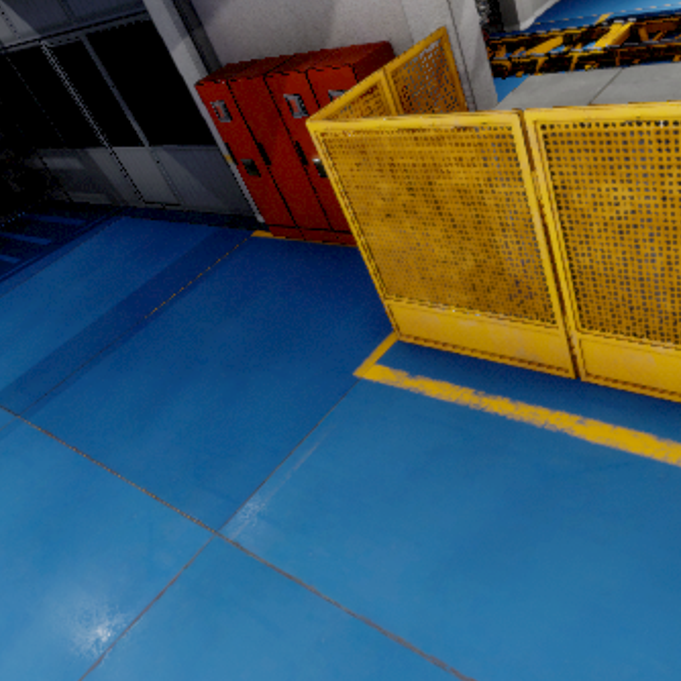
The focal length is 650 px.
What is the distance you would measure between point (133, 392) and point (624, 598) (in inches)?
226

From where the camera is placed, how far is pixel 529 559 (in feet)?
13.3

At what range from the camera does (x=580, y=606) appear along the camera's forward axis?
3665 millimetres

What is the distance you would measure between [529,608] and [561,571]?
12.3 inches

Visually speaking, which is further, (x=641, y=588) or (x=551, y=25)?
(x=551, y=25)

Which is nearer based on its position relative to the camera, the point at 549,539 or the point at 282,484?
the point at 549,539

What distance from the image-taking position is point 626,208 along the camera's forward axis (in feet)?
12.6

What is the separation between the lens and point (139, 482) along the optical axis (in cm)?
634

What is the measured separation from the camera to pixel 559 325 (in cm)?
484

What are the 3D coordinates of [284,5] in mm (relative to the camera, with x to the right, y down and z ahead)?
(-552, -3677, 7485)

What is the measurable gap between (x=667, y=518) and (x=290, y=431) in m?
3.34

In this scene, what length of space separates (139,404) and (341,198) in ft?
11.1

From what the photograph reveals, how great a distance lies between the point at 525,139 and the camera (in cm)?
401

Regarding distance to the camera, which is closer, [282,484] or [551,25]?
[282,484]

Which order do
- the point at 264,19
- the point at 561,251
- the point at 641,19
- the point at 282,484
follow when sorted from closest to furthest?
the point at 561,251 < the point at 282,484 < the point at 264,19 < the point at 641,19

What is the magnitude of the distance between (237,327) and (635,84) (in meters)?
5.32

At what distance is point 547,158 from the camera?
400 centimetres

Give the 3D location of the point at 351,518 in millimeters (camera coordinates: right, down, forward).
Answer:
(113, 1354, 4935)

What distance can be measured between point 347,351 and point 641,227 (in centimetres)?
339

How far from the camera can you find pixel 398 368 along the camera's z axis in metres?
6.15

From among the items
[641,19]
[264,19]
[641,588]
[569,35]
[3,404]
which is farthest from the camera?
[569,35]

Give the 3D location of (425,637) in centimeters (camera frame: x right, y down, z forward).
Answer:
(54, 184, 394)

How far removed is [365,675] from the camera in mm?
3916
